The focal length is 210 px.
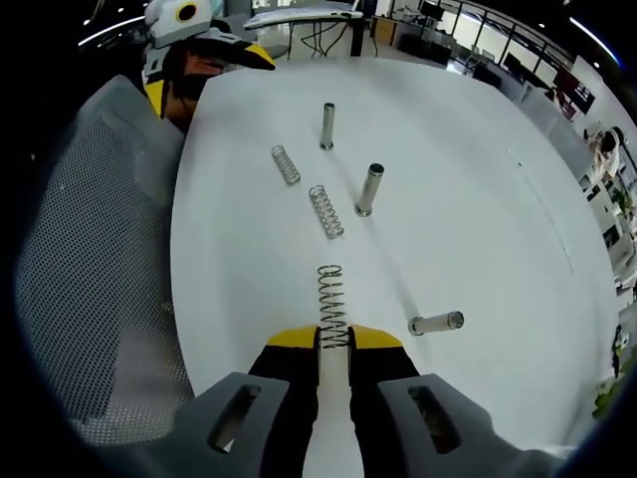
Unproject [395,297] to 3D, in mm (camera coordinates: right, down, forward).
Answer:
(58, 51, 165)

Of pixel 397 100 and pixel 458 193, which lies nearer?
pixel 458 193

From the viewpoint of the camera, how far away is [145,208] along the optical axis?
0.594 feet

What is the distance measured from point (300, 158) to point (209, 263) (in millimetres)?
149

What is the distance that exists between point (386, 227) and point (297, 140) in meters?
0.15

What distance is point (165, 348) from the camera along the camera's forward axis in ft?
0.42

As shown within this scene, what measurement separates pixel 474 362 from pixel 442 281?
0.09m

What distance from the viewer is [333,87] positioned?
33.1cm

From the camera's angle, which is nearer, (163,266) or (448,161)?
(163,266)

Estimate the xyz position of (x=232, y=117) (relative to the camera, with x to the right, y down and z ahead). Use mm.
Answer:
(-151, -192, 276)

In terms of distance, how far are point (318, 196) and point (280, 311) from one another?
0.373 ft

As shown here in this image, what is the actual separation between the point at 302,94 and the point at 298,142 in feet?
0.49

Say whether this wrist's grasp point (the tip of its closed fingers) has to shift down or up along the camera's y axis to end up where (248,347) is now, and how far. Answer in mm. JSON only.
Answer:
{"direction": "down", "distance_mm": 25}

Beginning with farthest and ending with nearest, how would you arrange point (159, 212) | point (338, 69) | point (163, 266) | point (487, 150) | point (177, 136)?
1. point (338, 69)
2. point (487, 150)
3. point (177, 136)
4. point (159, 212)
5. point (163, 266)

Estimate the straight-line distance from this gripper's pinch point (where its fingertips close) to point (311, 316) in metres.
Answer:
0.04

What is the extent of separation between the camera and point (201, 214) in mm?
193

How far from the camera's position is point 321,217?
0.643 ft

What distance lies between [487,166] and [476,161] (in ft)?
0.08

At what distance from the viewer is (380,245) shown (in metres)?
0.19

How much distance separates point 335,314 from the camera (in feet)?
0.51

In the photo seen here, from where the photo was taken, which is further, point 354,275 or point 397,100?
point 397,100

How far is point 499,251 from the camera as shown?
0.622 feet

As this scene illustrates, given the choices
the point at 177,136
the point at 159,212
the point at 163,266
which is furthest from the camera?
the point at 177,136

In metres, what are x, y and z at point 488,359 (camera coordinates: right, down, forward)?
(0.160, 0.122, 0.135)

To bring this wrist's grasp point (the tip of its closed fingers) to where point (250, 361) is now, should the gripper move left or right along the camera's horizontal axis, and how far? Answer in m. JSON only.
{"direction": "left", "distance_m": 0.064}

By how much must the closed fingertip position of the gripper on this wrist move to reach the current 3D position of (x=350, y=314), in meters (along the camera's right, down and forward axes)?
(0.015, -0.001, 0.033)

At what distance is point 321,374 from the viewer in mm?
135
